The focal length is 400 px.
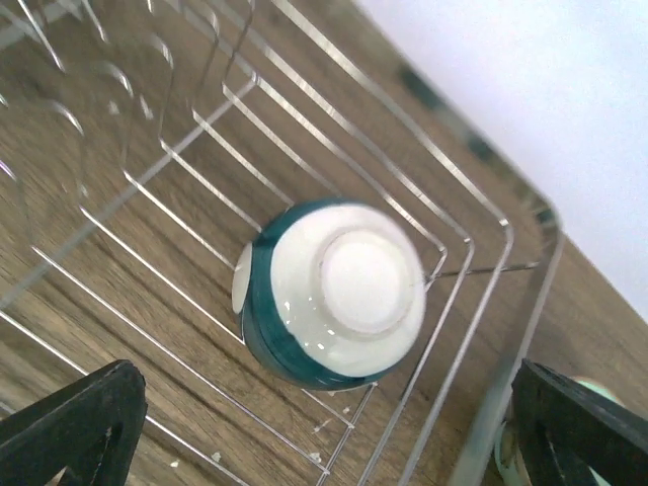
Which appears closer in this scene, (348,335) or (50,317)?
(348,335)

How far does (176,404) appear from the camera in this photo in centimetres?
23.2

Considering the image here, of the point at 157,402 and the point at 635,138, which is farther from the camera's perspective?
the point at 635,138

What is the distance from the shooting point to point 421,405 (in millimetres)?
296

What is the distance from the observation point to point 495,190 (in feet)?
1.286

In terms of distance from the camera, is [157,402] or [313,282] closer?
[313,282]

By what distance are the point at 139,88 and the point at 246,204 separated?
0.358 ft

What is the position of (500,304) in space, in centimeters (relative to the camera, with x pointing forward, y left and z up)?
(35.4, -16.1, -5.5)

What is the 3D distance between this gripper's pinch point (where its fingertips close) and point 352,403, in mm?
197

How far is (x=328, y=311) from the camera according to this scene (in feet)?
0.622

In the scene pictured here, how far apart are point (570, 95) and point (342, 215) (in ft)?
0.820

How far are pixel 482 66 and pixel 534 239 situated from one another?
0.176 m

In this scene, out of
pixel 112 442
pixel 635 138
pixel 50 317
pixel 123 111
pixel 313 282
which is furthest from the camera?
pixel 635 138

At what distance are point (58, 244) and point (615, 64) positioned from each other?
40.2 cm

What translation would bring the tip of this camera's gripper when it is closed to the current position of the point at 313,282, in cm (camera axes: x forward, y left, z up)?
(9.7, 0.6, 1.5)

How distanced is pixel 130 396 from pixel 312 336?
0.111 metres

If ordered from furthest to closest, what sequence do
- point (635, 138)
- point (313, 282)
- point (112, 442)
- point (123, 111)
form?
1. point (635, 138)
2. point (123, 111)
3. point (313, 282)
4. point (112, 442)

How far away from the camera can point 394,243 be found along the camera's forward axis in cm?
21.6

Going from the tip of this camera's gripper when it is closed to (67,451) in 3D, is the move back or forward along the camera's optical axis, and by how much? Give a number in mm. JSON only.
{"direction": "back", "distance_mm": 27}

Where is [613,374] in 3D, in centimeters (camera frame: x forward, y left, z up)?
(39.0, -29.1, -13.1)

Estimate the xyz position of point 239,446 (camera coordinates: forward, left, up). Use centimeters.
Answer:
(23.9, 5.0, -12.4)

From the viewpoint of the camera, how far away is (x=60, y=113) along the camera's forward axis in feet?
0.814

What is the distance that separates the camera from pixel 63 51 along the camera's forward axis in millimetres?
259

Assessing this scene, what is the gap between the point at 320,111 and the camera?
33.1 cm

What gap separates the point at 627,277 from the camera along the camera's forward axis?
1.350 feet

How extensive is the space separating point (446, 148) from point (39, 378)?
14.10 inches

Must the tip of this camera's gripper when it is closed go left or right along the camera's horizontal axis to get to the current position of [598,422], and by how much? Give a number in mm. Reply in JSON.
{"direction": "right", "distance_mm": 44}
